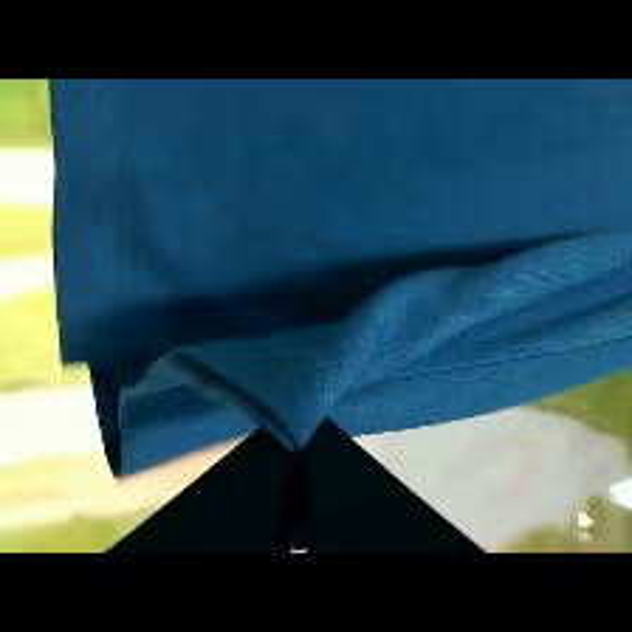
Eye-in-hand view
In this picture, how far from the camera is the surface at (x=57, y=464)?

29.4cm

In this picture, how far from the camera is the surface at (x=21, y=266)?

26.9cm

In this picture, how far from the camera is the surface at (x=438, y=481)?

36.5cm

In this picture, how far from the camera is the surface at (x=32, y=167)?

26.2cm

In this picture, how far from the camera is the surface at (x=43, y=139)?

26.1cm

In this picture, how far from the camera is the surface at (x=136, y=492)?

31.1cm

